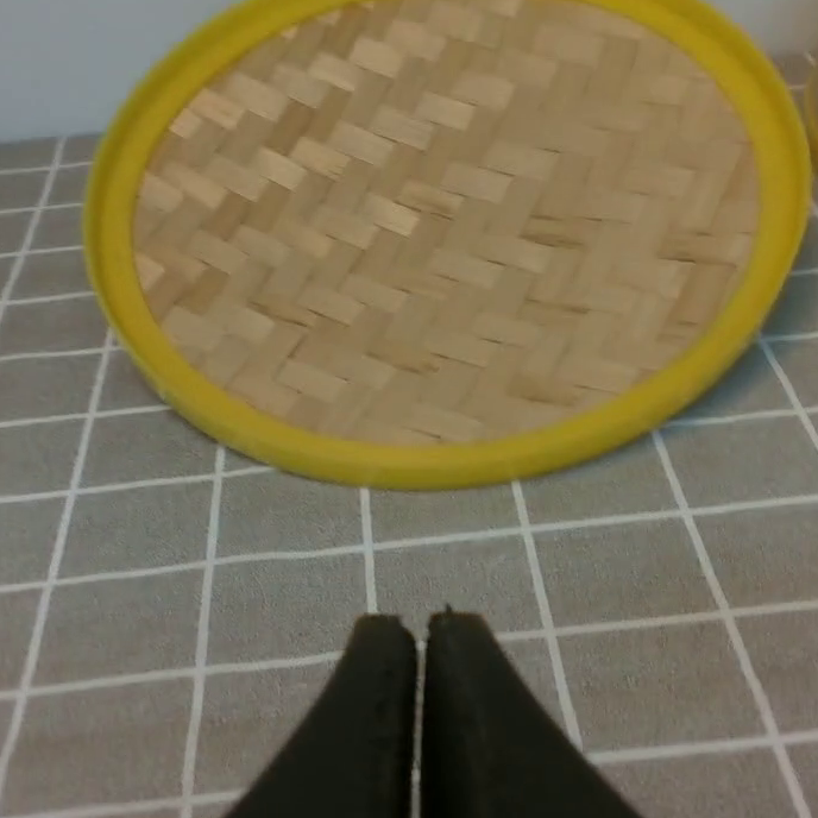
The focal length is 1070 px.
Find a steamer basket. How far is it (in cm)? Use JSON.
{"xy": [447, 200], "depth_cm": 42.2}
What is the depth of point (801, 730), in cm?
26.0
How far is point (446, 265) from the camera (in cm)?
40.2
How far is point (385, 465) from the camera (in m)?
0.331
